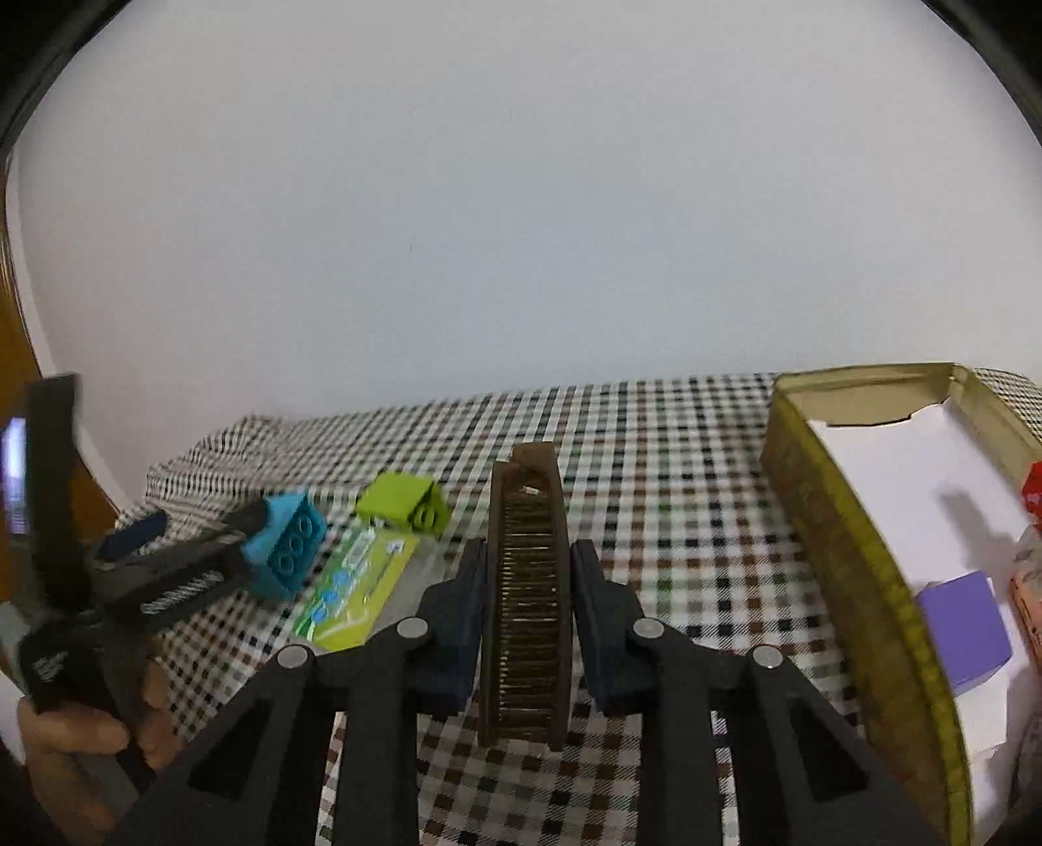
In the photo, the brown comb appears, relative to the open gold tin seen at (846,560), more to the left.
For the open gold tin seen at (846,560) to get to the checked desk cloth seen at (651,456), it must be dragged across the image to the left.
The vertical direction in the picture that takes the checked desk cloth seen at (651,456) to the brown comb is down.
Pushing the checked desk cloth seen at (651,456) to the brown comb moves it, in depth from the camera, closer
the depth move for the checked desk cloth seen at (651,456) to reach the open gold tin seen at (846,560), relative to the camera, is closer
